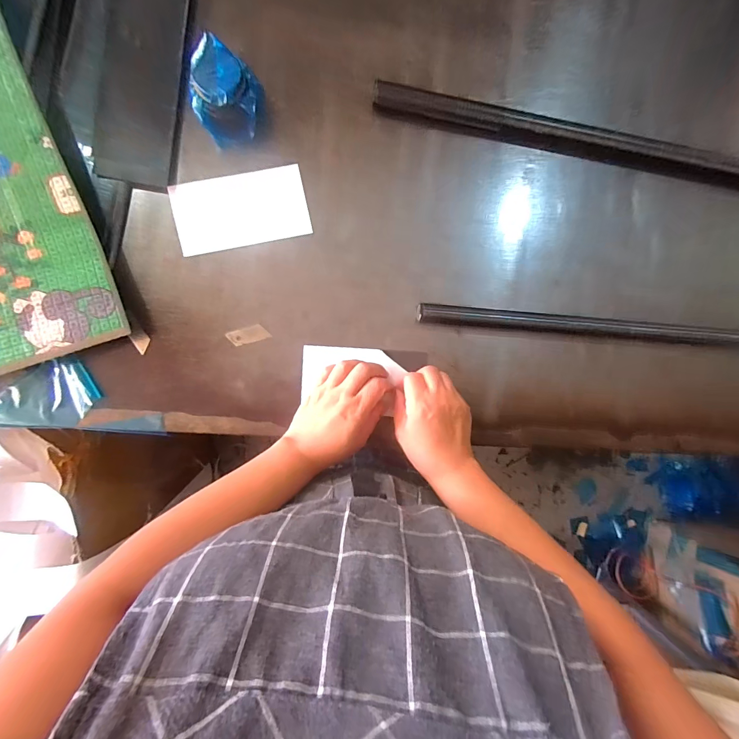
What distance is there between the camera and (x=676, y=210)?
1.459 feet

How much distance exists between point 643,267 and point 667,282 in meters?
0.040

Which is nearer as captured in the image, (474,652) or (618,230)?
(474,652)

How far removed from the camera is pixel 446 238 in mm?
438

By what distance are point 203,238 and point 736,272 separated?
676mm

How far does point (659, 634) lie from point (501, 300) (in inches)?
51.21

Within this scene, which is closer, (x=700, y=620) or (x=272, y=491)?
(x=272, y=491)

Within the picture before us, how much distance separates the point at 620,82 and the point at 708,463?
4.850ft

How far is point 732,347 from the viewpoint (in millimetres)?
478

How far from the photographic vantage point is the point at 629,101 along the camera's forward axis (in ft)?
1.453

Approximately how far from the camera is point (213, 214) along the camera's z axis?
41.8 centimetres

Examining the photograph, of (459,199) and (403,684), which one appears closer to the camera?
(403,684)

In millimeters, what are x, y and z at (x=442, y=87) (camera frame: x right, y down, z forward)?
(85, -326, 414)

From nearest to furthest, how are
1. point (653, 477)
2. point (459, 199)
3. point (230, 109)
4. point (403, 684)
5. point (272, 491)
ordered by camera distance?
point (403, 684), point (272, 491), point (230, 109), point (459, 199), point (653, 477)

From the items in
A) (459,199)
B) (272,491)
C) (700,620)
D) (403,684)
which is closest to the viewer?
(403,684)

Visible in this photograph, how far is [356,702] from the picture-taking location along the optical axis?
0.147 meters

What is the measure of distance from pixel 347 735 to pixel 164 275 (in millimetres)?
442

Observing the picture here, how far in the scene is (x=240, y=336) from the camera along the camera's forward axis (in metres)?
0.425

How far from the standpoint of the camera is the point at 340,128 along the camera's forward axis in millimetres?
421

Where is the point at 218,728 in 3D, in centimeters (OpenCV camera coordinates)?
(-5.7, 13.6, 13.6)

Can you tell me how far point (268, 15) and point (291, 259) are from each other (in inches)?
11.05

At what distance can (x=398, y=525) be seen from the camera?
23.9 centimetres

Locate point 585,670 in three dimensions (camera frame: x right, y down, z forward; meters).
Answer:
(0.104, 0.144, 0.171)
